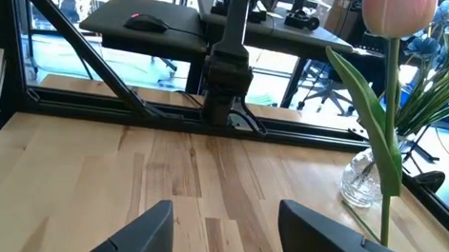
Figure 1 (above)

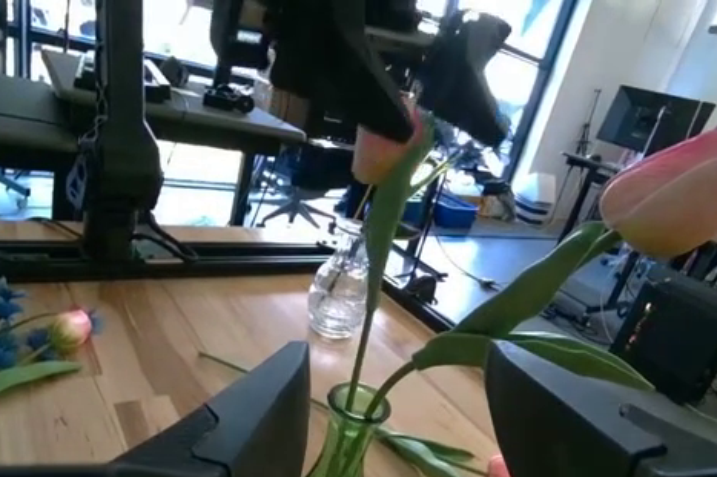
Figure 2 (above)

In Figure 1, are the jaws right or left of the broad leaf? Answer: Left.
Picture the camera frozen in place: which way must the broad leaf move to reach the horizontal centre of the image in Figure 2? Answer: Right.
